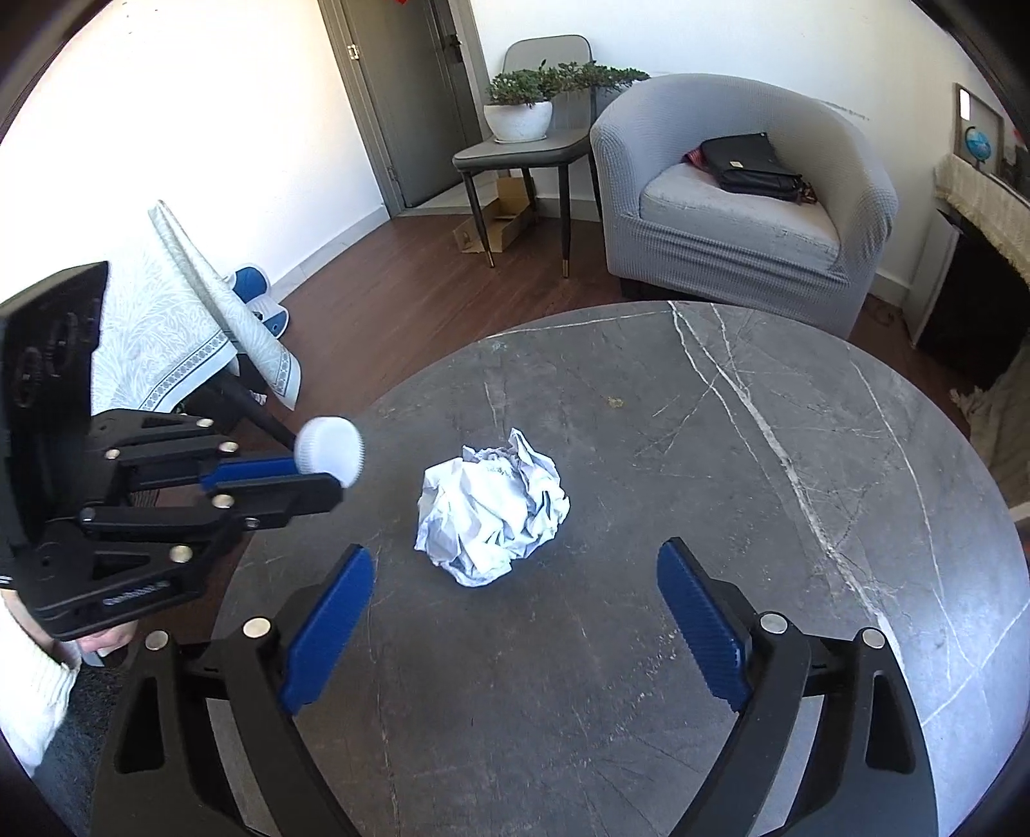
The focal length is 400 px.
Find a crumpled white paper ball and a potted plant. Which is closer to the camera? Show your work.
Crumpled white paper ball: at (492, 509), depth ≈ 13.5 cm
Potted plant: at (522, 120), depth ≈ 92.9 cm
Compare the depths: 13.5 < 92.9
Answer: crumpled white paper ball
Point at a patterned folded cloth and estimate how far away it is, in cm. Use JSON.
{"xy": [192, 303], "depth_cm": 39.8}
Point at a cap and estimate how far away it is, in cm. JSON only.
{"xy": [331, 449], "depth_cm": 14.6}
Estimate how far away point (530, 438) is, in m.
0.188
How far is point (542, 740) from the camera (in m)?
0.107
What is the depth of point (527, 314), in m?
1.115
